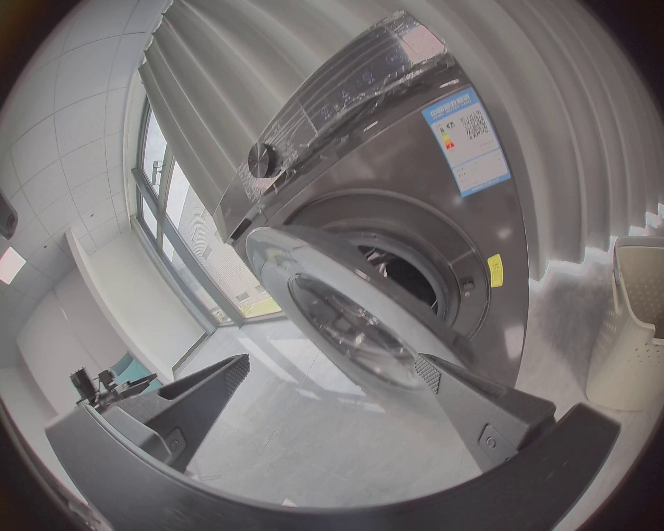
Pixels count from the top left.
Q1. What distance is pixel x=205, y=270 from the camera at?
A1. 216.8 cm

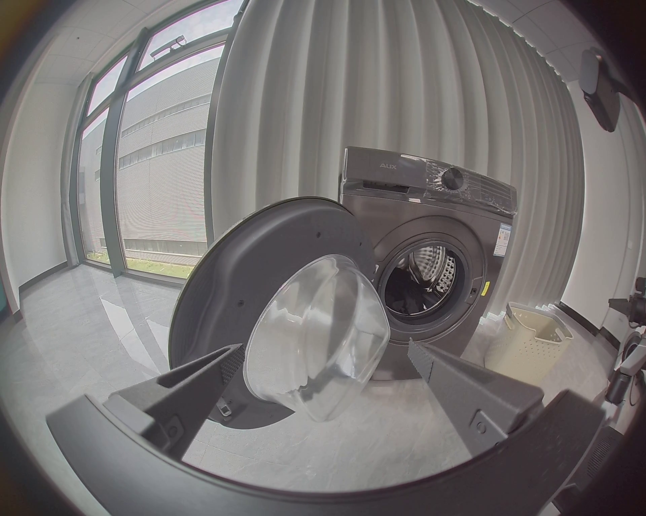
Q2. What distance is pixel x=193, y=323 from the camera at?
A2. 14.8 cm

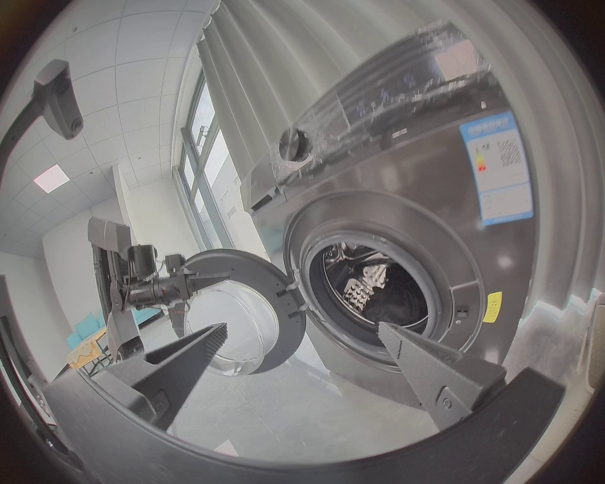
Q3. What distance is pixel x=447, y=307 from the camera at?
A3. 19.0 cm

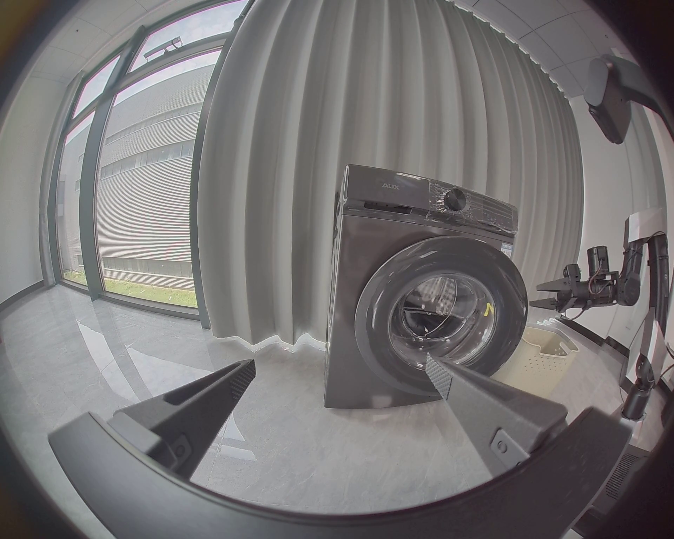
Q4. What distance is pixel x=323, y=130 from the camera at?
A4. 70.0 cm

